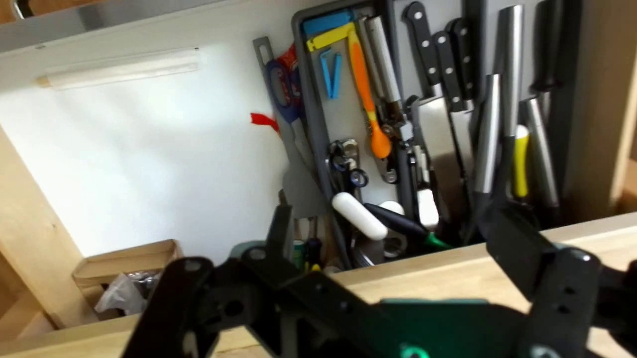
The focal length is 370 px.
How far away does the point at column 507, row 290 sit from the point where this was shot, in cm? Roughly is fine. ~41 centimetres
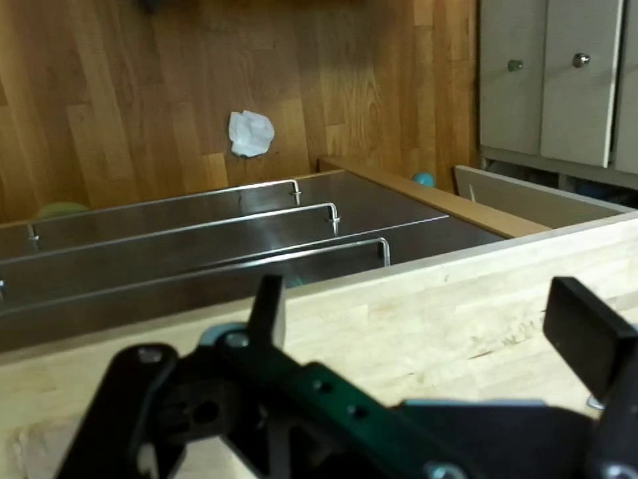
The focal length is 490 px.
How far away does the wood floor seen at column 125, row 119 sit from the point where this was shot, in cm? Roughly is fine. ~117 centimetres
